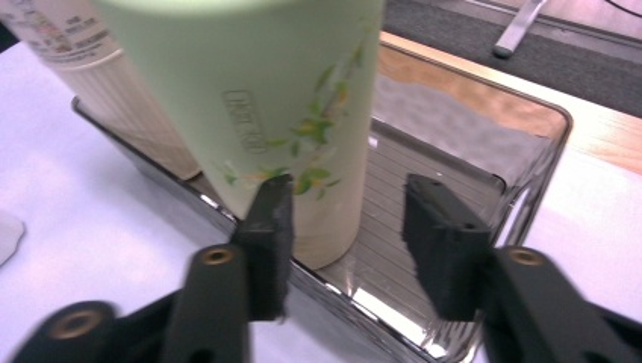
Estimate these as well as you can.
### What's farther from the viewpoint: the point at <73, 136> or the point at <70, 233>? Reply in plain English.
Between the point at <73, 136> and the point at <70, 233>, the greater distance from the camera belongs to the point at <73, 136>.

